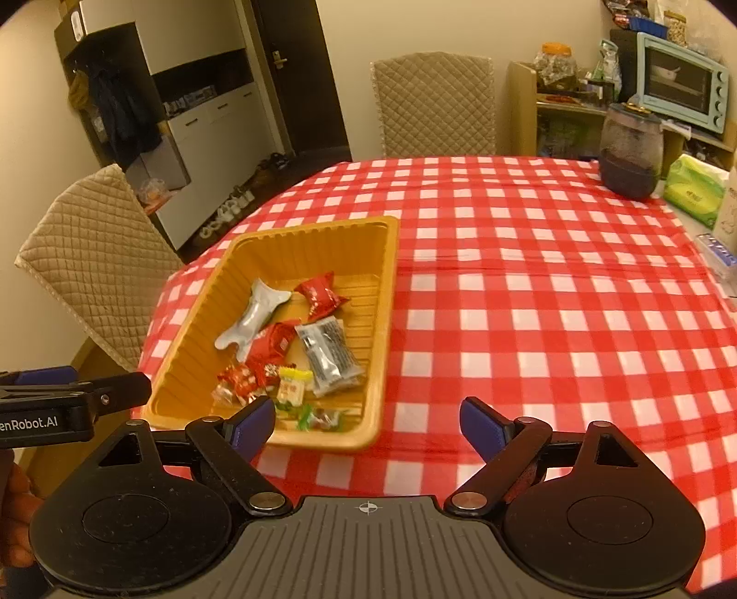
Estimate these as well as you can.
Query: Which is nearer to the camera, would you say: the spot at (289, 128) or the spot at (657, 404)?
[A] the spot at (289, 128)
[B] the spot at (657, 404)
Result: [B] the spot at (657, 404)
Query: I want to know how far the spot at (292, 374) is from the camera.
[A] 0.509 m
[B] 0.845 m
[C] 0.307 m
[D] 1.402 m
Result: [C] 0.307 m
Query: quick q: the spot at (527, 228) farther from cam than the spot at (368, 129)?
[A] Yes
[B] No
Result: [B] No
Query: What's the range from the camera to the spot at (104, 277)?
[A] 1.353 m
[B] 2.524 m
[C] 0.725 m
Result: [C] 0.725 m
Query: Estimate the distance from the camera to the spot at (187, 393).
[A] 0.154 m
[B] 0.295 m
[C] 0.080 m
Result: [B] 0.295 m
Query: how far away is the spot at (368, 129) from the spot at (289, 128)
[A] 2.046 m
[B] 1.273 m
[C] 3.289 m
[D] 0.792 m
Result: [A] 2.046 m
